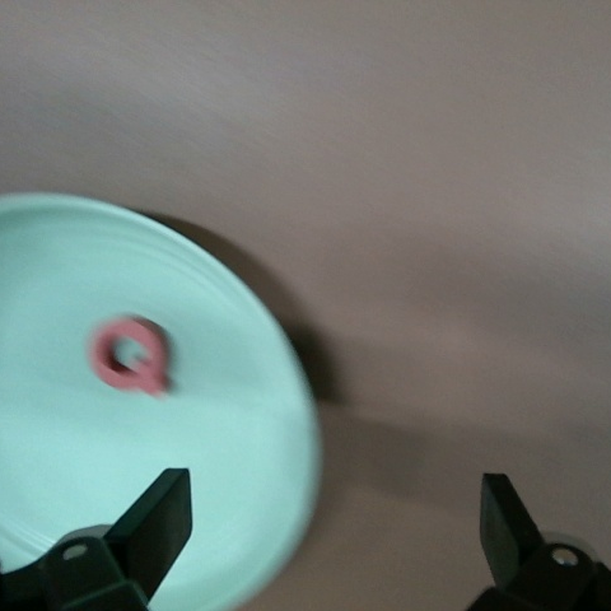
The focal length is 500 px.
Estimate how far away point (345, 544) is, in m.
0.242
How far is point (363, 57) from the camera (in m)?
0.193
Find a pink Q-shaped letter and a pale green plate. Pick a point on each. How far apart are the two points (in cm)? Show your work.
Pink Q-shaped letter: pixel (144, 376), depth ~ 21.4 cm
Pale green plate: pixel (60, 448), depth ~ 23.0 cm
Difference across the image ~ 6.0 cm
Depth difference = 23.0 - 21.4 = 1.6 cm
Total distance = sqrt(difference across the image**2 + depth difference**2) = sqrt(6.0**2 + 1.6**2) = 6.2 cm
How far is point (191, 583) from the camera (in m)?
0.232
